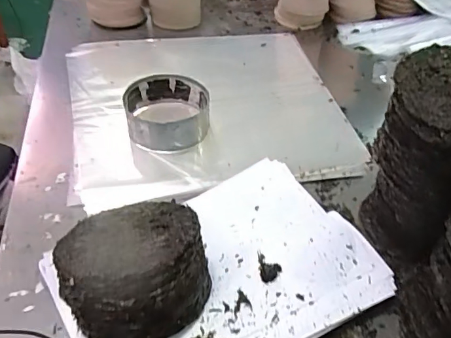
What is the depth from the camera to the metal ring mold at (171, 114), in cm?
100.1
